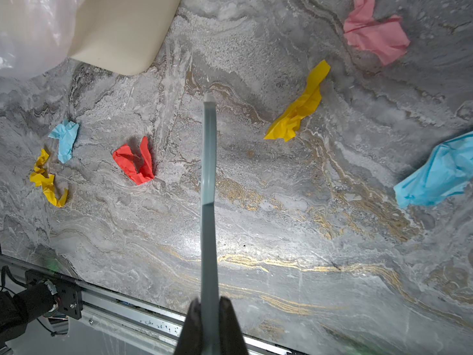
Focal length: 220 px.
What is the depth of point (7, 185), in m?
0.542
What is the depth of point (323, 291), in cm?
25.8
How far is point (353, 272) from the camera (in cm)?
24.2
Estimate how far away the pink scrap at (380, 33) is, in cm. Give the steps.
True size ≈ 6.0 cm
Endpoints: (348, 14), (406, 49)
Size in pixels = √((406 - 348)² + (49 - 14)²) = 68 px
Distance = focal length × true size / size in pixels = 220 × 6.0 / 68 = 19.4 cm
